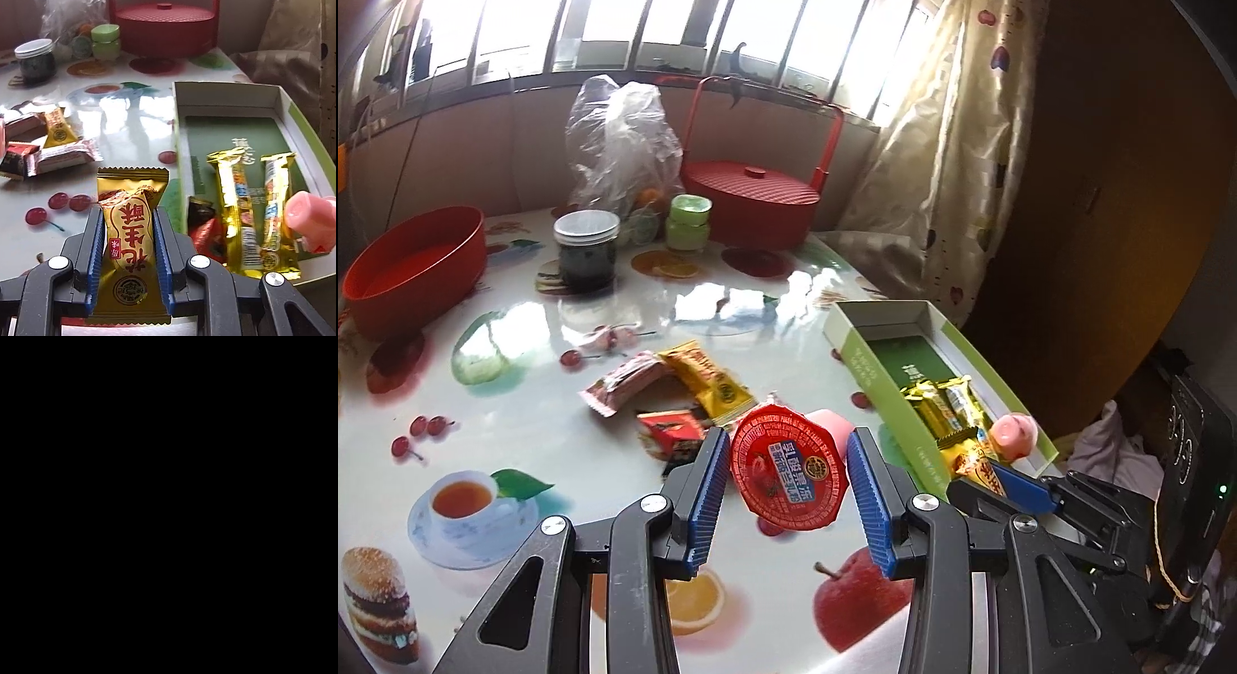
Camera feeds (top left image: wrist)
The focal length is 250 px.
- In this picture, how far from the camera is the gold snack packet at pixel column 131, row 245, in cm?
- 10 cm
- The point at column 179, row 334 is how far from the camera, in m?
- 0.14 m
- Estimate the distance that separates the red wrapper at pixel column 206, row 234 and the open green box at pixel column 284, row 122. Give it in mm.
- 201 mm
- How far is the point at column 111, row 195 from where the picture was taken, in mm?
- 121 mm
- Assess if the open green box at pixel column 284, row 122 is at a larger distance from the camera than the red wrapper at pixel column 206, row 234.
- yes
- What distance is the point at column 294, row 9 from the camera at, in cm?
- 53 cm
